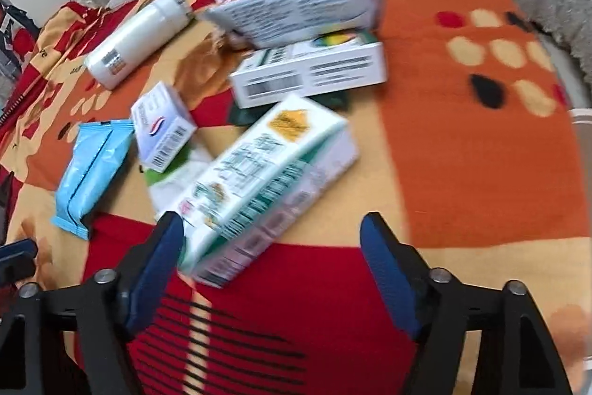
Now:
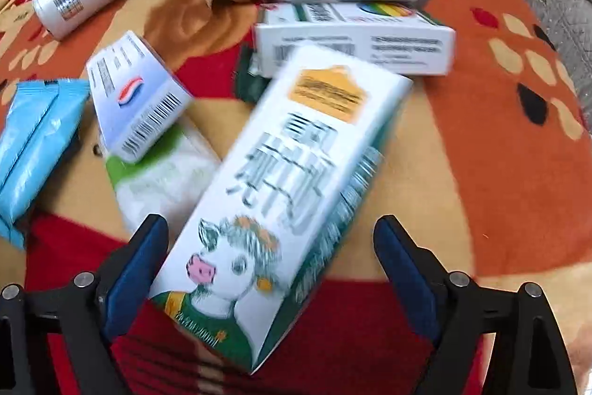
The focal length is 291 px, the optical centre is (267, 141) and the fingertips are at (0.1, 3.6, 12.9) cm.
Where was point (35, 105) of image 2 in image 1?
[95, 140]
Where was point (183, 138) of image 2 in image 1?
[192, 152]
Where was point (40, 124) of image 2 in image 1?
[99, 153]
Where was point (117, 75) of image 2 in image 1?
[150, 115]
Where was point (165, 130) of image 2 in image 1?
[179, 149]
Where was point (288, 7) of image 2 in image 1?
[260, 53]
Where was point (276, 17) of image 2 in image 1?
[246, 64]
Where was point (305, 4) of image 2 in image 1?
[275, 48]
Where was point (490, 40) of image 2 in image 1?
[451, 39]
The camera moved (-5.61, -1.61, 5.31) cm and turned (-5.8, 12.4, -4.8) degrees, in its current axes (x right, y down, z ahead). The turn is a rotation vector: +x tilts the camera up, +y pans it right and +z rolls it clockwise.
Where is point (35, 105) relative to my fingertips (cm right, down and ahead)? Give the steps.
Same point in image 1: (95, 140)
Lens distortion: too large to triangulate
Depth ≈ 15.3 cm
Right of the camera ≈ -16.0 cm
Down from the camera ≈ -2.5 cm
From the fingertips = (right, down, depth) − fingertips = (-16.0, -2.5, 15.3) − (0.1, 3.6, 12.9) = (-16.1, -6.1, 2.4) cm
If I closed now, would that point be between the fingertips? no
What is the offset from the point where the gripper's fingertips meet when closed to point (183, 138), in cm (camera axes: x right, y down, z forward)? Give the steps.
Same point in image 1: (192, 152)
Lens distortion: small
With the camera's turn undone = (192, 152) rotated by (5.8, -12.4, 4.8) degrees = (120, 112)
Disparity in x = 120 − 183 = -63 px
Pixels from centre = 120 − 267 = -147 px
Depth = (focal length × move right − pixels from centre × move ahead) ÷ disparity = (291 × (-5.61) − (-147) × 5.31) ÷ (-63) = (-1632.51 − (-780.57)) ÷ (-63) = -851.94 ÷ (-63) = 13.5 cm
Right of the camera = (x − centre x) × depth ÷ focal length = (183 − 267) × 13.5 ÷ 291 = -3.9 cm
Down from the camera = (y − centre y) × depth ÷ focal length = (138 − 141) × 13.5 ÷ 291 = -0.1 cm
From the fingertips = (right, down, depth) − fingertips = (-3.9, -0.1, 13.5) − (0.1, 3.6, 12.9) = (-4.0, -3.7, 0.6) cm
If I closed now, would that point be between the fingertips? no
